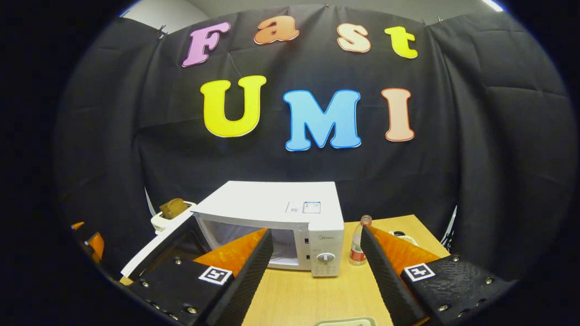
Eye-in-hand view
Question: How far does the camera sit from the red label at (x=357, y=256)? Use mm.
Answer: 429

Question: Camera distance of the spot at pixel (x=210, y=181)? Use mm.
Answer: 819

Question: The red label at (x=357, y=256) from the spot at pixel (x=397, y=35), distance? Use mm.
Answer: 1189

Question: Give me the depth of the spot at pixel (x=267, y=120). Use mm.
Answer: 740

Question: In terms of depth, which comes first from the camera: the spot at pixel (x=429, y=228) or the spot at pixel (x=240, y=241)?
Answer: spot at pixel (x=240, y=241)

